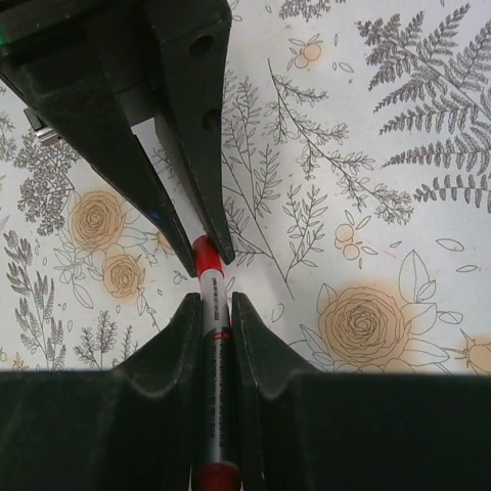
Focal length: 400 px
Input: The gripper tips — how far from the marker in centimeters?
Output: 6.8 cm.
